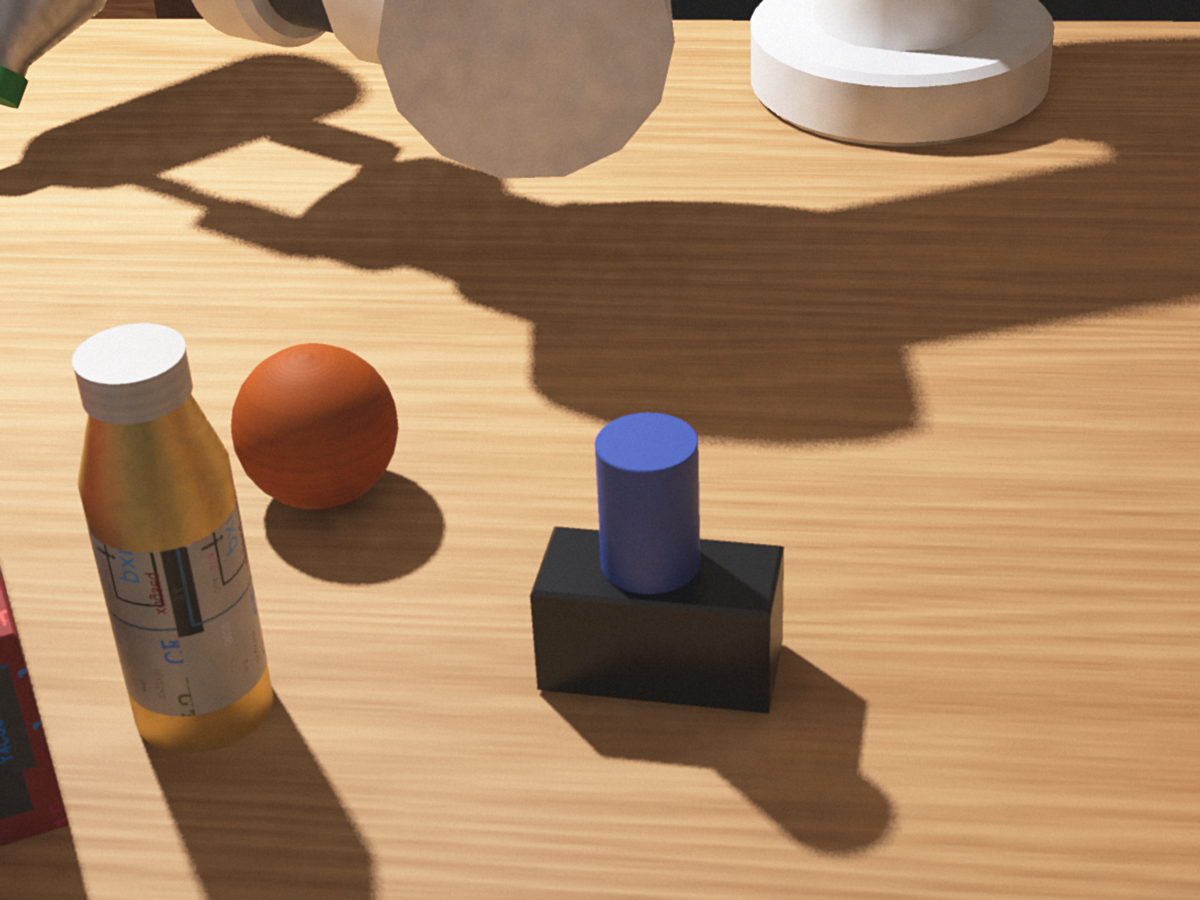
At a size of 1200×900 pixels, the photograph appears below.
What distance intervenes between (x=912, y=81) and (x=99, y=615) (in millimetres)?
435

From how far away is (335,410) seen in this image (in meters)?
0.645

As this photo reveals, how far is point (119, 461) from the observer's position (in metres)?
0.528

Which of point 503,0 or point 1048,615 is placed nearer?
point 1048,615

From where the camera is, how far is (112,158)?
91.0cm

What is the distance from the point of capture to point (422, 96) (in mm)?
721

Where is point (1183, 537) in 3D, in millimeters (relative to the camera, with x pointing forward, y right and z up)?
(647, 193, -29)

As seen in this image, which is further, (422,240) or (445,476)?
(422,240)

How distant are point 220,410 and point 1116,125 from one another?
0.432 m

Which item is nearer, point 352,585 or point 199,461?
point 199,461

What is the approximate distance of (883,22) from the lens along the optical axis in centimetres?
88.2

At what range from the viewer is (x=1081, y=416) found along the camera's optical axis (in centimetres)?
70.6

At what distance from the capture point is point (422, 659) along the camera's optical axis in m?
0.613

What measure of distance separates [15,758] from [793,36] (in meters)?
0.522

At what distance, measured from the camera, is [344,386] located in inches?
25.56

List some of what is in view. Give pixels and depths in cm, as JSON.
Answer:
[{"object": "cylinder", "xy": [648, 502], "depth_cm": 55.2}, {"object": "ball", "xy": [314, 426], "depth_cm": 64.3}]

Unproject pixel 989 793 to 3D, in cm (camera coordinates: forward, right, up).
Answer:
(55.6, 11.0, -9.7)
